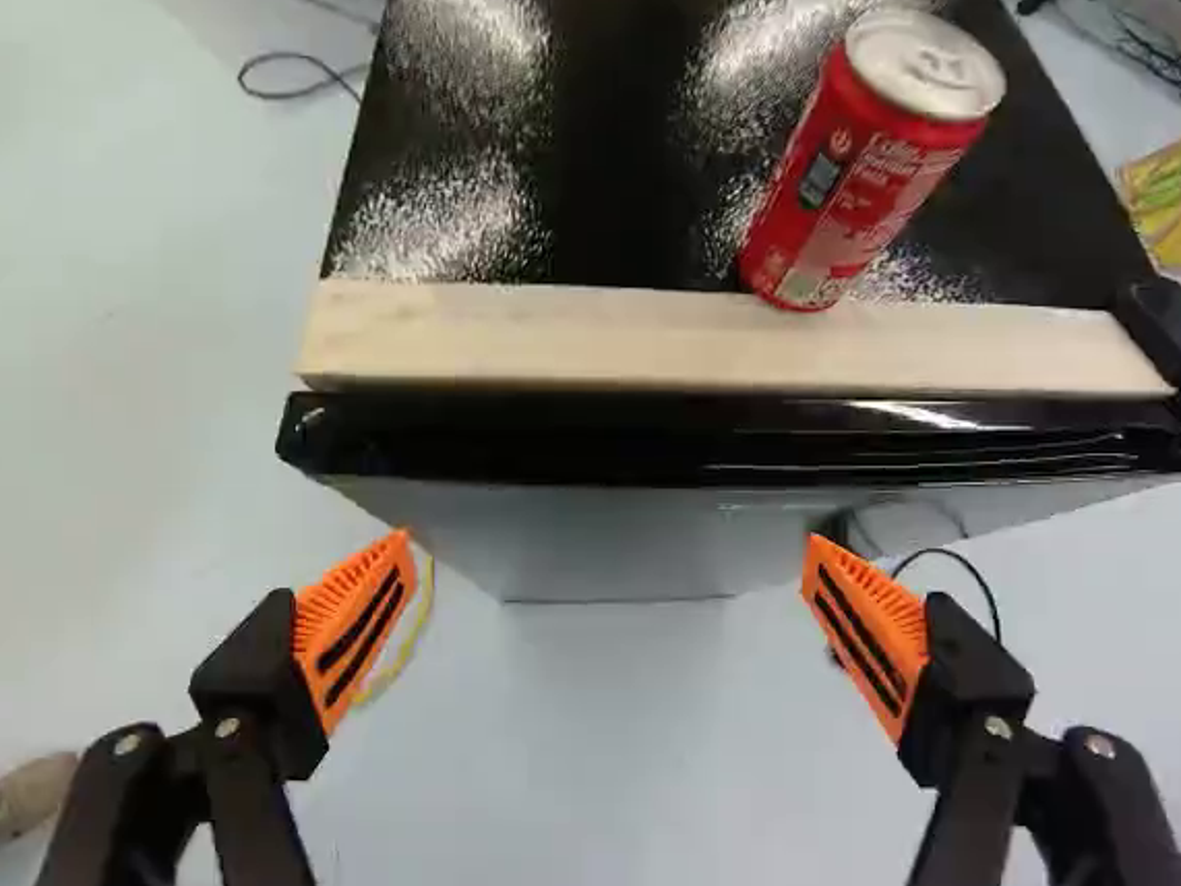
grip width for the red drink can ... 5 centimeters
nearest pick (the red drink can, the pale wooden strip) ... The red drink can
the red drink can → the pale wooden strip length ... 9 centimeters
